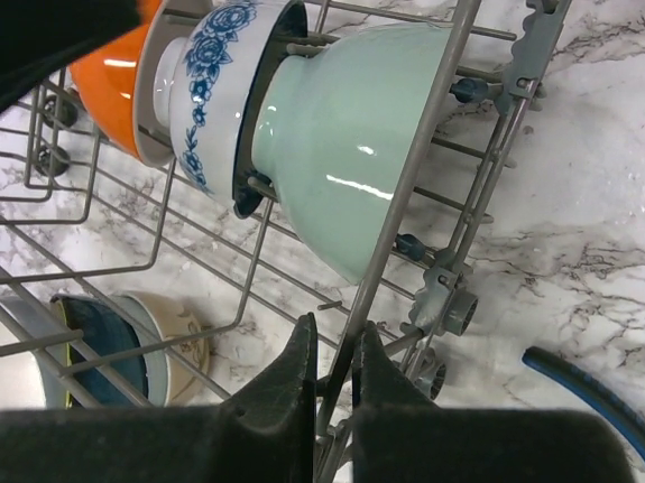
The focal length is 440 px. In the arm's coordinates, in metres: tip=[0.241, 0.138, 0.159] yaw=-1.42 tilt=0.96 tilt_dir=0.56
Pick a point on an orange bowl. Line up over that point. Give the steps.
Orange bowl: at (106, 73)
Going straight down, the gripper lands at: (418, 310)
Gap right in the picture ≈ -0.164 m
Gap up in the picture ≈ 0.131 m
Picture right, in the arm's axes = (cos(yaw), sin(yaw)) = (cos(-1.42), sin(-1.42)) = (0.150, -0.989)
Picture up, in the arm's axes = (-sin(yaw), cos(yaw)) = (0.989, 0.150)
Move = gap right * picture right + gap up * picture up = -0.164 * (0.150, -0.989) + 0.131 * (0.989, 0.150) = (0.105, 0.182) m
Goal = tip + move = (0.241, 0.138) + (0.105, 0.182) = (0.346, 0.320) m
Length of the move = sqrt(0.105^2 + 0.182^2) = 0.210 m
Lined up before the move (within 0.02 m)? 0.210 >= 0.02, so no
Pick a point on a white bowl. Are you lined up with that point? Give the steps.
White bowl: at (215, 64)
Going straight down, the gripper lands at: (418, 310)
Gap right in the picture ≈ -0.067 m
Gap up in the picture ≈ 0.109 m
Picture right, in the arm's axes = (cos(yaw), sin(yaw)) = (cos(-1.42), sin(-1.42)) = (0.150, -0.989)
Picture up, in the arm's axes = (-sin(yaw), cos(yaw)) = (0.989, 0.150)
Move = gap right * picture right + gap up * picture up = -0.067 * (0.150, -0.989) + 0.109 * (0.989, 0.150) = (0.098, 0.083) m
Goal = tip + move = (0.241, 0.138) + (0.098, 0.083) = (0.339, 0.221) m
Length of the move = sqrt(0.098^2 + 0.083^2) = 0.128 m
Lined up (within 0.02 m)? 0.128 >= 0.02, so no
